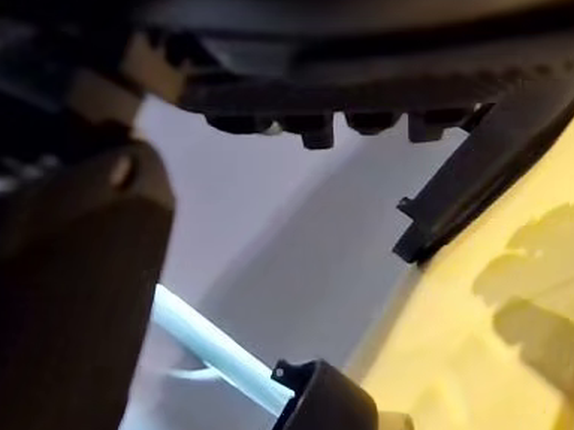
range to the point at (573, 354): 140 mm
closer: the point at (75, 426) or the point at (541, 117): the point at (75, 426)
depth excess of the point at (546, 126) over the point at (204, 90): 199 mm
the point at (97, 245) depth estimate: 59 mm
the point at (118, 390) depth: 72 mm
